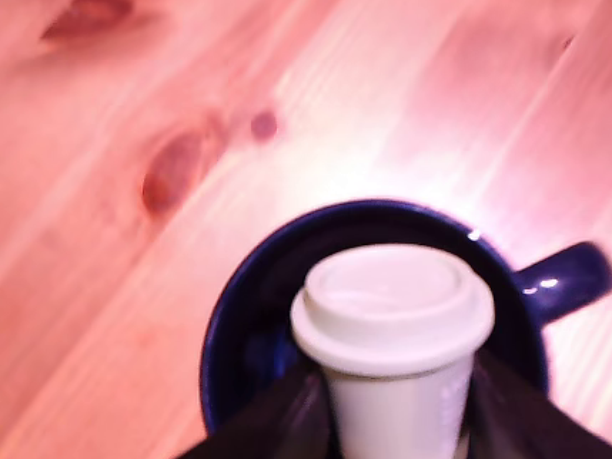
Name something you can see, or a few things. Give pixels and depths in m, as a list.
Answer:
- little pod [393, 355]: 0.102 m

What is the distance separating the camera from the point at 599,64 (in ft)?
0.867

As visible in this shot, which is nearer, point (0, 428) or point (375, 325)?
point (375, 325)

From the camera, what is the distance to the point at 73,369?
0.246m

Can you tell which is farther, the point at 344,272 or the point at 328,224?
the point at 328,224

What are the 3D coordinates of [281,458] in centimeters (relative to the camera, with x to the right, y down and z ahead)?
(-0.3, 3.4, 9.7)

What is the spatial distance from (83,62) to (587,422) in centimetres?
24.3

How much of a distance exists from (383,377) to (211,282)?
15.3cm

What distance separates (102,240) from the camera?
25.7 centimetres

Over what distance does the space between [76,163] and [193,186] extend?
4.7 centimetres

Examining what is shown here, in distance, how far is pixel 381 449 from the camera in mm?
117

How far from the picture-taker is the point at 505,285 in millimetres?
154

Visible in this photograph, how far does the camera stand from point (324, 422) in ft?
0.401

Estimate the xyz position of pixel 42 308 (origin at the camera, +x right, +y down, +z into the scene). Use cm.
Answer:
(-9.7, 2.9, 25.2)

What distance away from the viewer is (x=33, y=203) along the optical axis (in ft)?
0.859

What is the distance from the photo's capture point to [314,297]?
11.4cm

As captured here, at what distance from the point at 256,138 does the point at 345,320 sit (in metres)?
0.168

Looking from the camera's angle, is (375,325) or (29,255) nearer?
(375,325)
